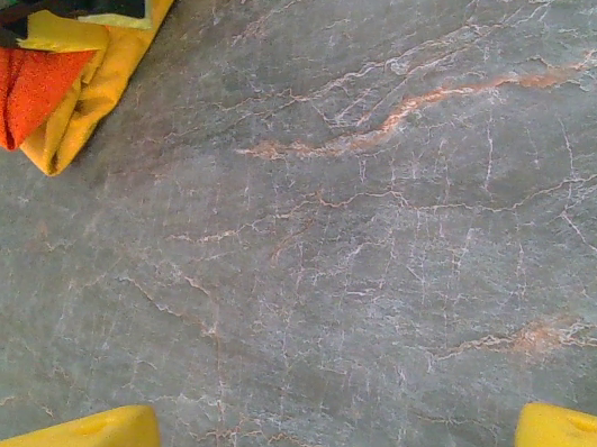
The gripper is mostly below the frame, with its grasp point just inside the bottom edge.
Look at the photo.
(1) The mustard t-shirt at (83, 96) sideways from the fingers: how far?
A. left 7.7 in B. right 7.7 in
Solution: A
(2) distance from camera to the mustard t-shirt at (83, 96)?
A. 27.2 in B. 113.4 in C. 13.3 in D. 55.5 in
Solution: C
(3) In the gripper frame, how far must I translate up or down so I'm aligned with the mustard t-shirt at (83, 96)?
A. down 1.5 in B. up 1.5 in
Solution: B
